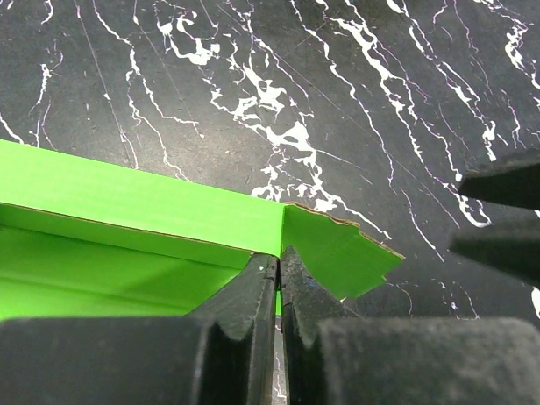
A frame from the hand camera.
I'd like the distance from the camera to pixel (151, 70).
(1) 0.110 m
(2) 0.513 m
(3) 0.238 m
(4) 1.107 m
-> (3)
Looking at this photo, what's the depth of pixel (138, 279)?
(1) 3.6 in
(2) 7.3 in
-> (2)
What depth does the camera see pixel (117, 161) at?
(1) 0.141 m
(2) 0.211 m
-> (2)
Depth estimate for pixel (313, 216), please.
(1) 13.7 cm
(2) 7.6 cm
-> (1)
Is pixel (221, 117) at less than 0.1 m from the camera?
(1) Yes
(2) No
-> (2)
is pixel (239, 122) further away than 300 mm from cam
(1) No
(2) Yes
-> (1)
